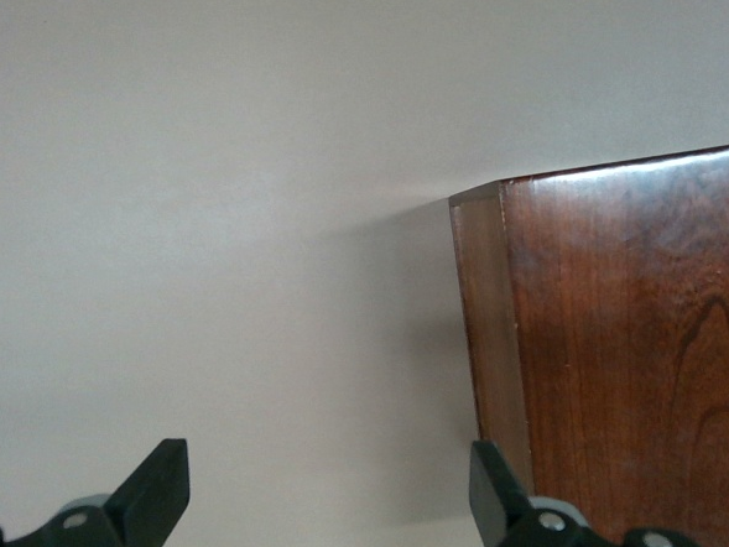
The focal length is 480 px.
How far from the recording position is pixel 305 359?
1.940 feet

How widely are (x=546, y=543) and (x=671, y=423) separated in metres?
0.36

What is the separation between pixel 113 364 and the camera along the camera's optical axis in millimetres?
589

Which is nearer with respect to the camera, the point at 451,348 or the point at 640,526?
the point at 640,526

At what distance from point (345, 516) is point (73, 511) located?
1.855 ft

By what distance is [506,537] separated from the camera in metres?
0.10

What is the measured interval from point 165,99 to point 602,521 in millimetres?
618

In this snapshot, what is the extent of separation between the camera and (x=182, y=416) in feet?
1.95

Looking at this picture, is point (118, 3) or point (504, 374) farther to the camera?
point (118, 3)

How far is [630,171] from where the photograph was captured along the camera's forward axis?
1.198ft

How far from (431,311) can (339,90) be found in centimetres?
28.3

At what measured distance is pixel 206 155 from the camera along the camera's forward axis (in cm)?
56.8

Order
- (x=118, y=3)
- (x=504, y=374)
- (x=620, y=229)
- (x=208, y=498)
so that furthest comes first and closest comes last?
(x=208, y=498)
(x=118, y=3)
(x=504, y=374)
(x=620, y=229)

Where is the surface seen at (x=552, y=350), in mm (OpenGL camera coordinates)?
(148, -61, -378)

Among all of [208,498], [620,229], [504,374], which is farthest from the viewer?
[208,498]

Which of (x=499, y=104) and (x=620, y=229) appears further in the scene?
(x=499, y=104)

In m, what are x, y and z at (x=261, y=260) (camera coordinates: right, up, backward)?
(-0.124, 0.015, -0.580)

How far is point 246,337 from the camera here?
1.929ft

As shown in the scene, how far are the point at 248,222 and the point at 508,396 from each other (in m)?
0.35

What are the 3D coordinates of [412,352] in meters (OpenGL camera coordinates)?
(0.059, -0.097, -0.592)

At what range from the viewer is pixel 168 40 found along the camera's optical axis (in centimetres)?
55.5

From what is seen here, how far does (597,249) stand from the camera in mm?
371

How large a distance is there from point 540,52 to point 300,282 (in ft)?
1.28
